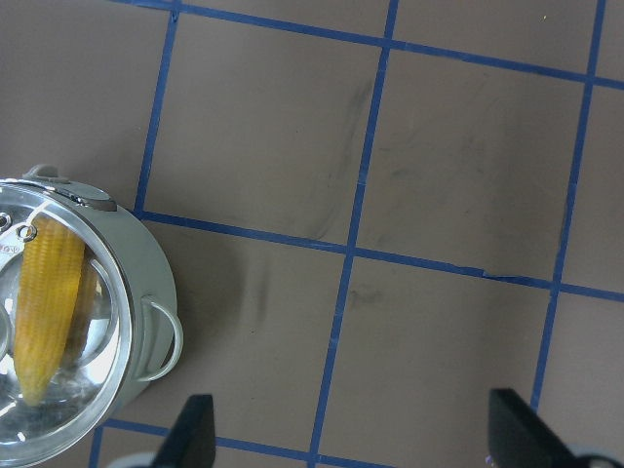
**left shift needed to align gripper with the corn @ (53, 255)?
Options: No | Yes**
Yes

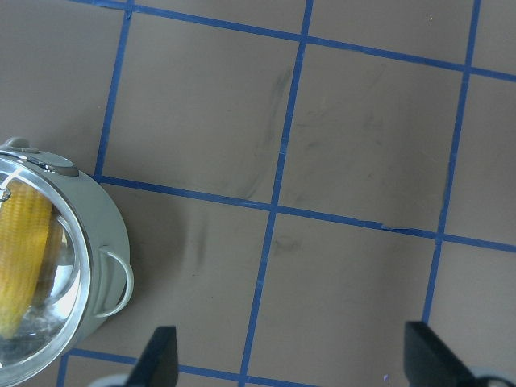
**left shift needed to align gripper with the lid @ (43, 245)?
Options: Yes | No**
Yes

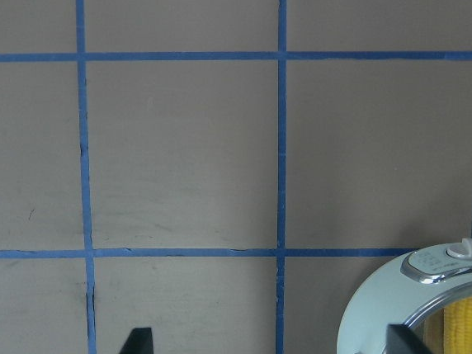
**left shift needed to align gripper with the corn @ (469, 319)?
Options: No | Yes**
No

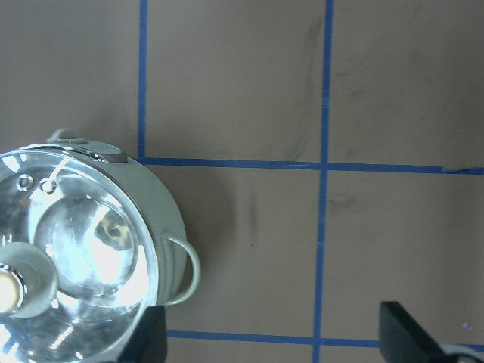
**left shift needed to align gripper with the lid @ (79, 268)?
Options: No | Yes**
Yes

